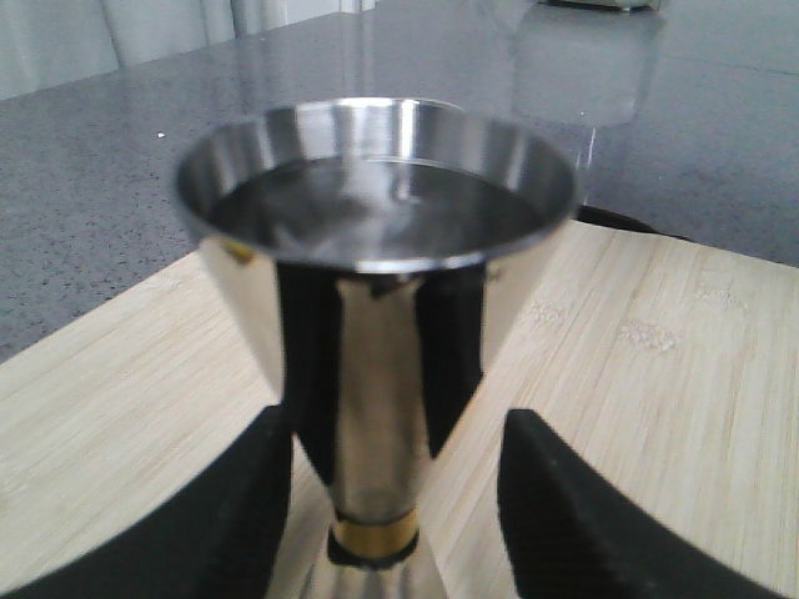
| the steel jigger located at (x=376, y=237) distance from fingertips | 4.3 cm |
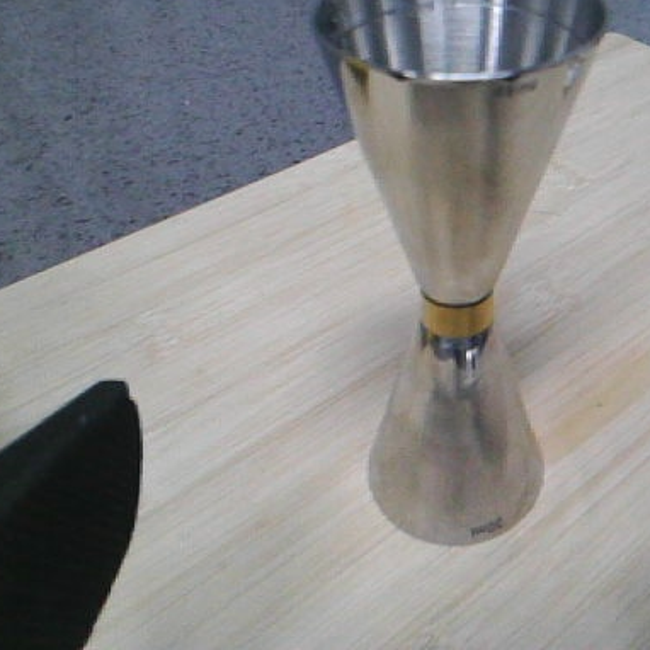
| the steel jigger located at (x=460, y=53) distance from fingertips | 6.8 cm |
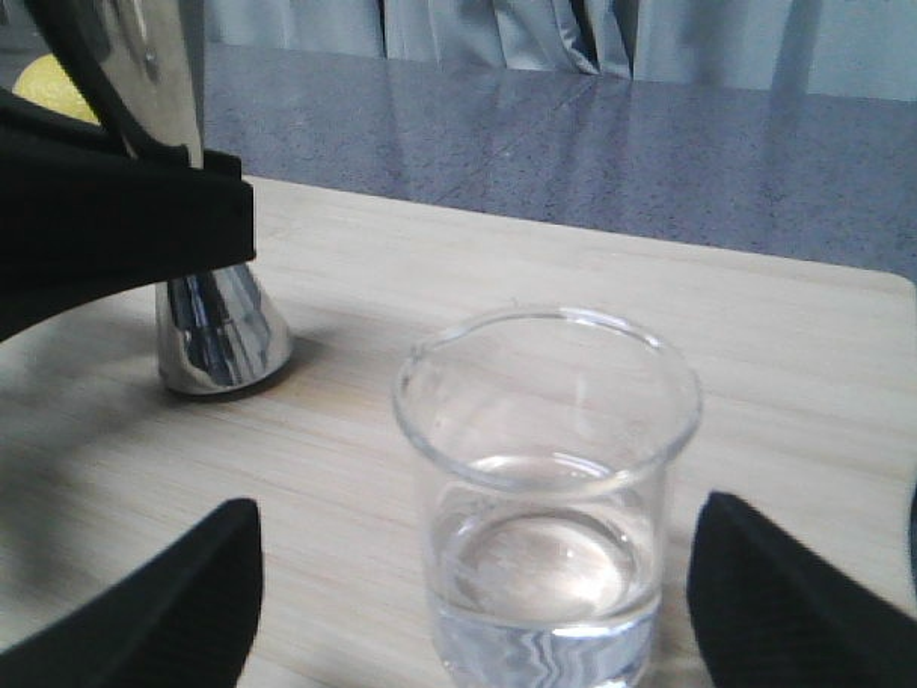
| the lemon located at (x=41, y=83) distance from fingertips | 29.2 cm |
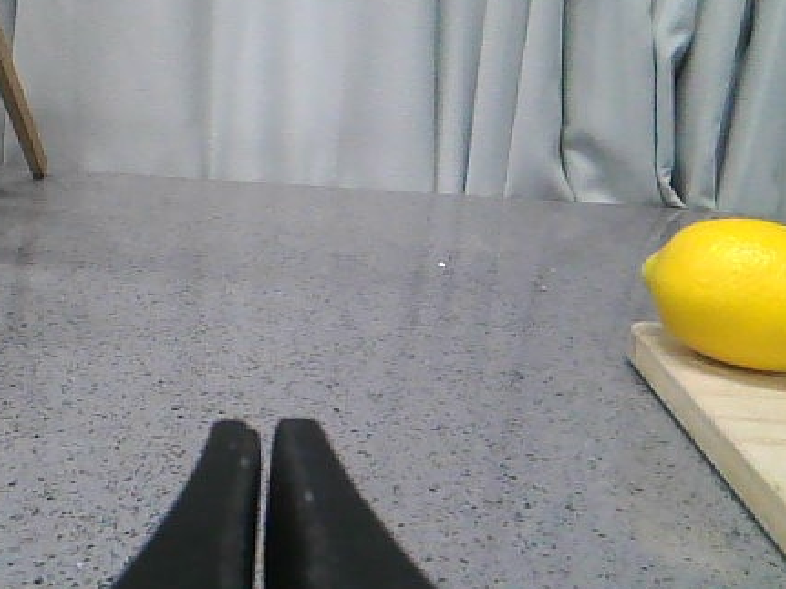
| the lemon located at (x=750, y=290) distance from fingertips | 31.9 cm |
